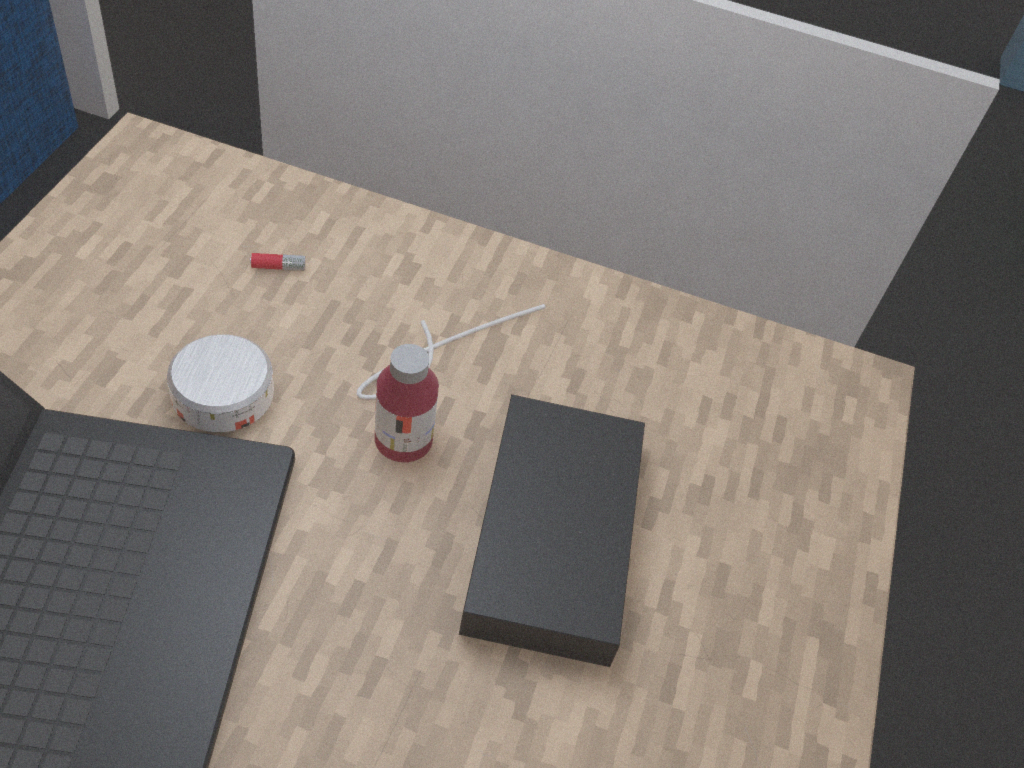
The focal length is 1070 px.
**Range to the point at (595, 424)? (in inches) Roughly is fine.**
35

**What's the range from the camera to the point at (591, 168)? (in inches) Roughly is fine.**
54

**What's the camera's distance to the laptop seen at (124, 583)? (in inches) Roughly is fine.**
31

